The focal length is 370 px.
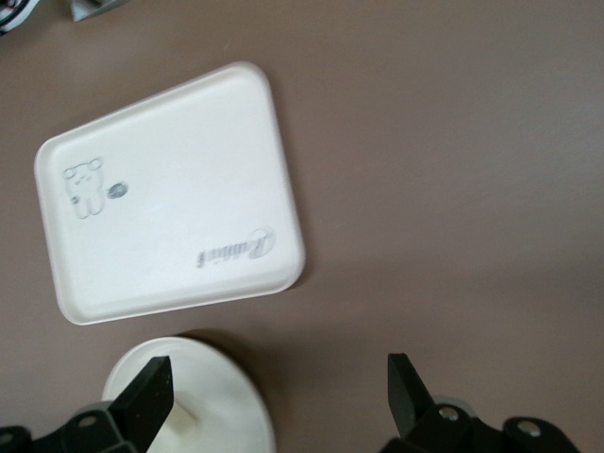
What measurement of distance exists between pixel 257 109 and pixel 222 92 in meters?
0.04

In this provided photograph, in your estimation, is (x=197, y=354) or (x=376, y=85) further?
(x=197, y=354)

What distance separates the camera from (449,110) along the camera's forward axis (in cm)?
29.6

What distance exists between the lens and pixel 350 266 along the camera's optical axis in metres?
0.32

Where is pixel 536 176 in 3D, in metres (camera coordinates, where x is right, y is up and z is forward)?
(0.178, 0.040, 0.278)

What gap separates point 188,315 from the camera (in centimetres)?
37.6

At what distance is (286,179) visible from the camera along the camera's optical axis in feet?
1.10

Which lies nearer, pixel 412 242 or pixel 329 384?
pixel 412 242

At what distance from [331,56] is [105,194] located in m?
0.28

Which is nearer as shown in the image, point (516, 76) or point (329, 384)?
point (516, 76)

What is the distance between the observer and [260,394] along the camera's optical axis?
35.2 centimetres

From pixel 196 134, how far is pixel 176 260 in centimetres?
13.0

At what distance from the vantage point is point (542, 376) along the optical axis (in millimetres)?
279

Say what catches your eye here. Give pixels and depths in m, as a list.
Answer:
- tray [170,192]: 0.374 m
- plate [222,396]: 0.354 m

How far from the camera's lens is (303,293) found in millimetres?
337

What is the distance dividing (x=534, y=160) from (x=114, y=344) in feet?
1.47

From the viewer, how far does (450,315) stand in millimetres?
299

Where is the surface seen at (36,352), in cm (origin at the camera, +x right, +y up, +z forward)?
(-32.8, -15.2, 44.2)
